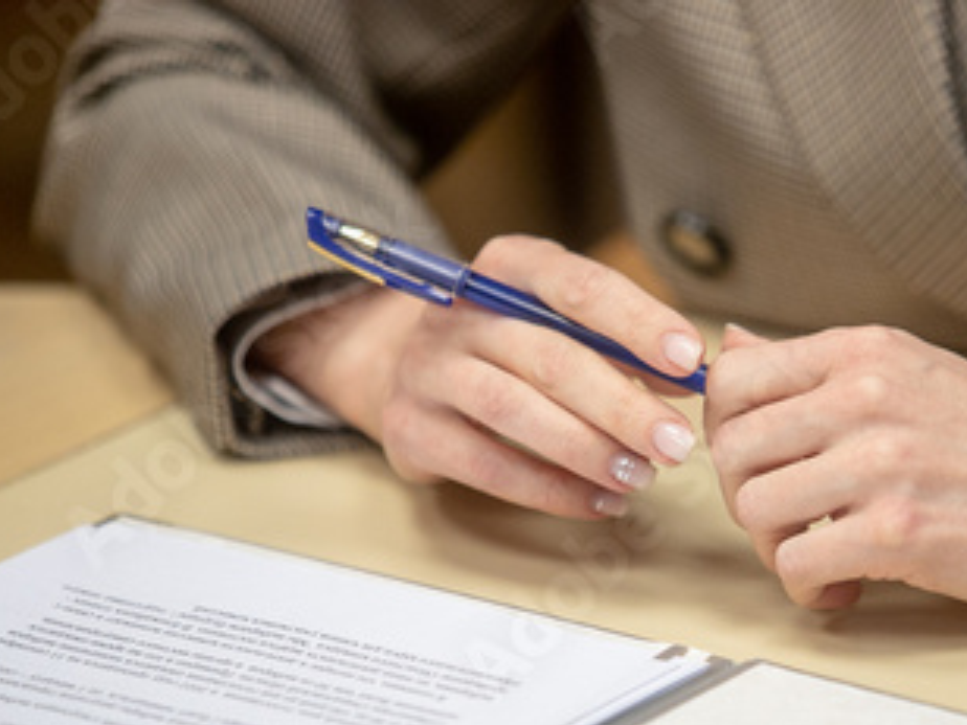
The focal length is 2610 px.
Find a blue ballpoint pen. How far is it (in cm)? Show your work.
Pixel: (459, 284)
Endpoints: (309, 227), (704, 384)
Span in pixels = sqrt((704 - 309)^2 + (384 - 227)^2) = 425 px
Real span ≈ 12.0 cm
Depth = focal length * real span / span in pixels = 2610 * 12.0 / 425 = 73.7 cm
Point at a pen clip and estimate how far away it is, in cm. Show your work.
Pixel: (368, 262)
Endpoints: (309, 227), (450, 302)
Span in pixels = sqrt((450 - 309)^2 + (302 - 227)^2) = 160 px
Real span ≈ 4.6 cm
Depth = focal length * real span / span in pixels = 2610 * 4.6 / 160 = 75.0 cm
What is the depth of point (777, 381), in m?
0.683
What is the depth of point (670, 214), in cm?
89.7
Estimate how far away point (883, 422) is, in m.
0.675
